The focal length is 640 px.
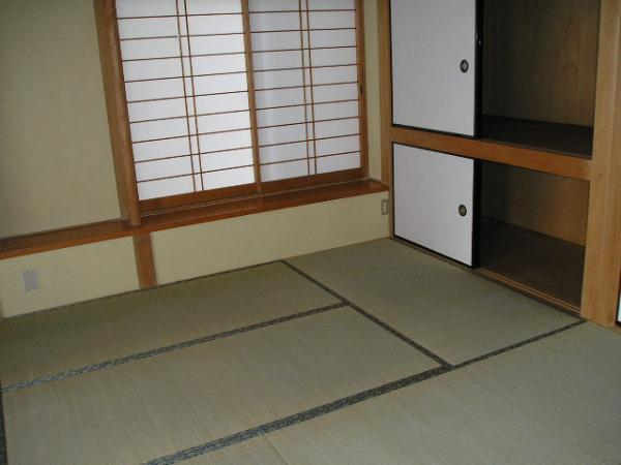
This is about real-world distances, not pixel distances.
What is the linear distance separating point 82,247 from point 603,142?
10.1 ft

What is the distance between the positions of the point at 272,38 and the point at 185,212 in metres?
1.41

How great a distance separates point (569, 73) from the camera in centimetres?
457

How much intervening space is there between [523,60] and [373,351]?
2.87 metres

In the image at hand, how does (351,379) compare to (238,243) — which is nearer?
(351,379)

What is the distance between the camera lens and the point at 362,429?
263 cm

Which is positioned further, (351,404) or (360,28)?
(360,28)

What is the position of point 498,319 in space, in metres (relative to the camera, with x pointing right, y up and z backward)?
(1.05, -0.49, -3.59)

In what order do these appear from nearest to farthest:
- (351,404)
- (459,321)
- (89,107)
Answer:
(351,404) → (459,321) → (89,107)

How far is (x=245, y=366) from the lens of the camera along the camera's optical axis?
127 inches

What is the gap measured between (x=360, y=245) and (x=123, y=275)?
1.80 metres

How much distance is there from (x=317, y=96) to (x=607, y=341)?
275 cm

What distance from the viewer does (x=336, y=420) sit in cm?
271

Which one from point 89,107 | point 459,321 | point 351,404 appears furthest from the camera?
point 89,107

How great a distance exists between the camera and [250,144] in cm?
474

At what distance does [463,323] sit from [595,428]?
1.08 metres

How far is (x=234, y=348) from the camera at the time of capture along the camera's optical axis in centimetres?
341

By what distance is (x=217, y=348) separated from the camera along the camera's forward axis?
342 cm

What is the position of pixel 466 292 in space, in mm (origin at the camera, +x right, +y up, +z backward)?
(970, -377, -4004)

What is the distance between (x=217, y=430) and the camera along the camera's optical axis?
2.69 m

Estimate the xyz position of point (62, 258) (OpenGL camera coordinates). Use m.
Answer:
(-1.55, -0.17, -4.03)

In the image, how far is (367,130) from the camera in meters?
5.16

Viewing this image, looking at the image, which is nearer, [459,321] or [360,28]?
[459,321]
